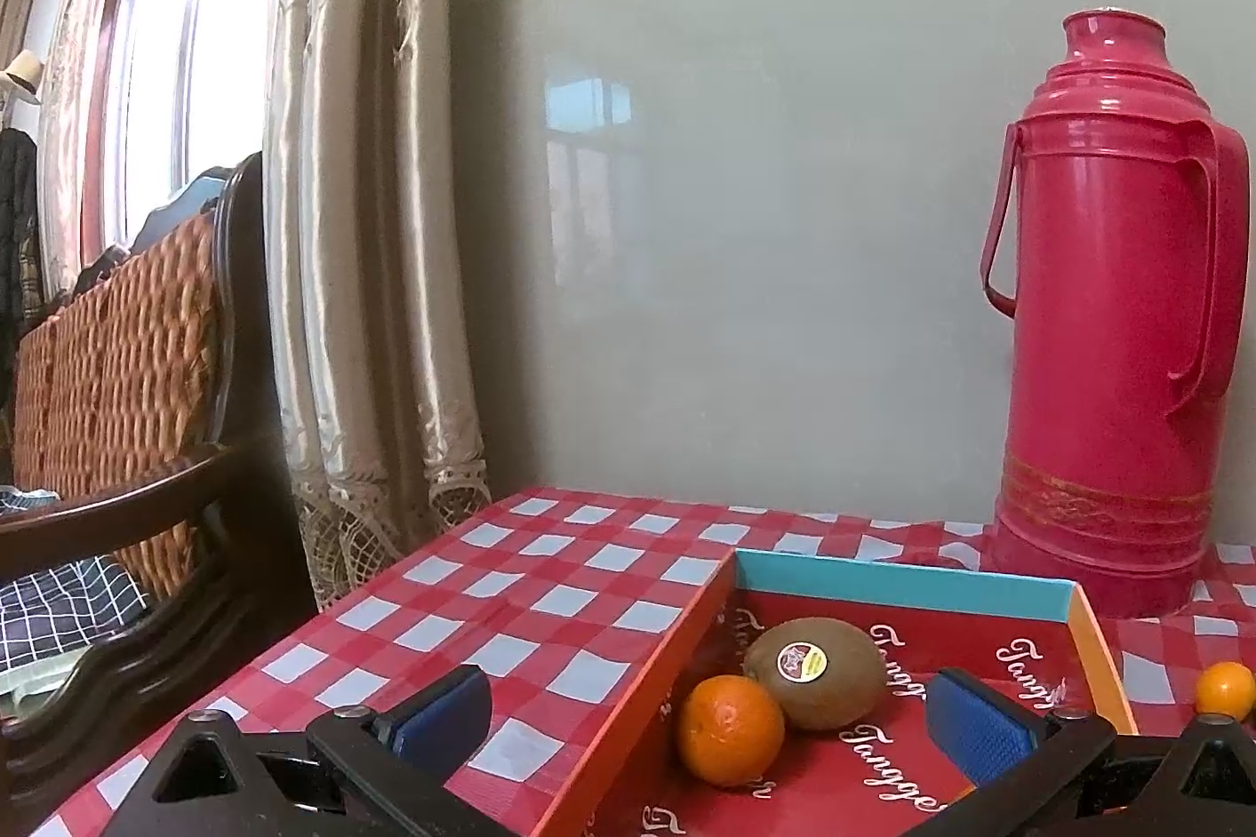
need width of the orange at (728, 722)
Use cm. Roughly is fine. about 4 cm
please estimate depth for the kiwi at (827, 674)
Use cm. Roughly is fine. about 25 cm
